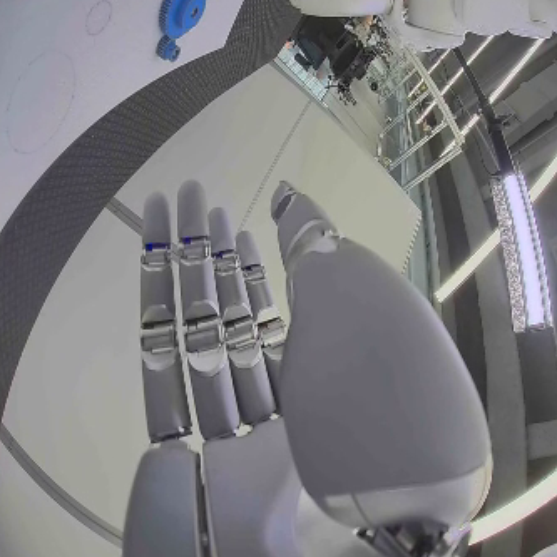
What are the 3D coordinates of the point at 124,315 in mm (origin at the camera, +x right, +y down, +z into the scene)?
(-736, 135, 956)

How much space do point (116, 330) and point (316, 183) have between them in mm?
1214

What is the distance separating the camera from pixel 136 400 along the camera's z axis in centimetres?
97.4

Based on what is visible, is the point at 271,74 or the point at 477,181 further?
the point at 477,181

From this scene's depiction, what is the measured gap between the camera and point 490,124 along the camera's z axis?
1.412 ft

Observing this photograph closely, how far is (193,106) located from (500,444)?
2312 mm

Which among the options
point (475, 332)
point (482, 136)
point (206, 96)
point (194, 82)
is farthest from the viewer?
point (482, 136)

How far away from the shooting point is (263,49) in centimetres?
46.5

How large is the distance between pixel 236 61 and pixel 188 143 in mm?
797

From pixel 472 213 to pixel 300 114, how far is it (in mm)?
2434

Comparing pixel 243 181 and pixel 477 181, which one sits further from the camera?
pixel 477 181

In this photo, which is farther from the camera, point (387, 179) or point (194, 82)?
point (387, 179)

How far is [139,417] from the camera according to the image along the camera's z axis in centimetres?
97.5

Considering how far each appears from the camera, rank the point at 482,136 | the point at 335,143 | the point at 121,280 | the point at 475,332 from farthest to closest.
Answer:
the point at 482,136, the point at 475,332, the point at 335,143, the point at 121,280

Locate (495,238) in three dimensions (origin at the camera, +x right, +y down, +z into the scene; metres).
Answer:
(1.601, -0.250, 1.163)

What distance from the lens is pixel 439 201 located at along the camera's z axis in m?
2.557

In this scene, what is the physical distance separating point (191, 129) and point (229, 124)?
20.5cm

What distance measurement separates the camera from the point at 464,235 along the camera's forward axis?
2085 millimetres

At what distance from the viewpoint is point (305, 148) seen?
1209 millimetres

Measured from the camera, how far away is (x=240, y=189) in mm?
1151

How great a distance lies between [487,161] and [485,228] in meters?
0.855

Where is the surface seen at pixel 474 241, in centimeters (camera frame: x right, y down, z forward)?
(223.0, -35.2, 195.0)

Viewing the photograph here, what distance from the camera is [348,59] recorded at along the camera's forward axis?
1.496 metres
